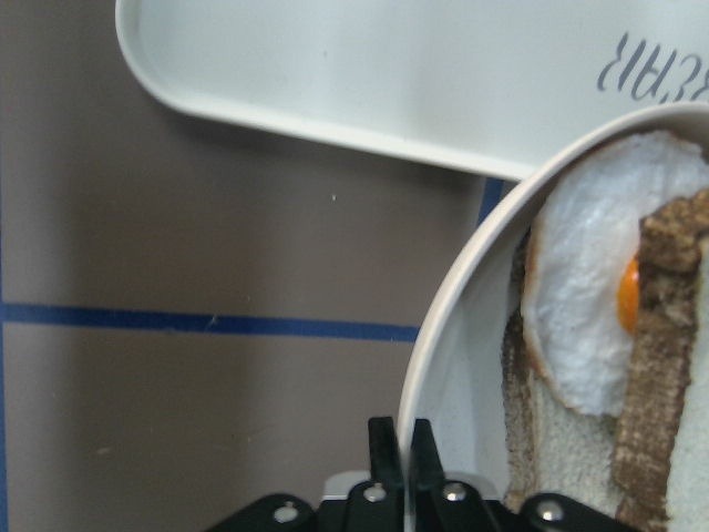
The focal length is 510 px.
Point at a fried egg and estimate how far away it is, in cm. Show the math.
Location: (577, 296)
Endpoints: (549, 387), (648, 133)
Apparent size = sqrt((648 - 549)**2 + (387 - 133)**2) = 273 px
Actual size ~ 8.3 cm
Distance from the camera = focal length * actual size / apparent size = 510 * 8.3 / 273 = 15.5 cm
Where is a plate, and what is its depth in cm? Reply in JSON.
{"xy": [471, 85], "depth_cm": 25.9}
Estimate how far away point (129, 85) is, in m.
0.226
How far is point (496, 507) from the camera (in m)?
0.115
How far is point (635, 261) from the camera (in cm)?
15.6
